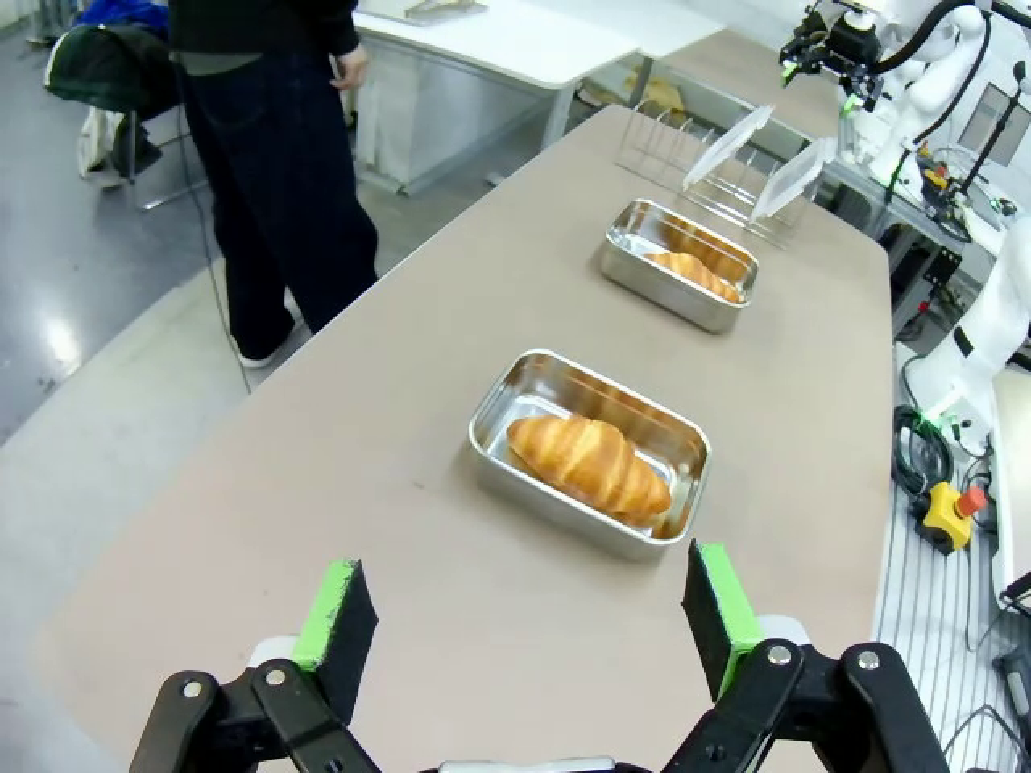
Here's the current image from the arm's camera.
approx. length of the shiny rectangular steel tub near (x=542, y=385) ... 189 mm.
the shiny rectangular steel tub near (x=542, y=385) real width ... 125 mm.
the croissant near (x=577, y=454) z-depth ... 457 mm.
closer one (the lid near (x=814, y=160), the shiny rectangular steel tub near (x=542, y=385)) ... The shiny rectangular steel tub.
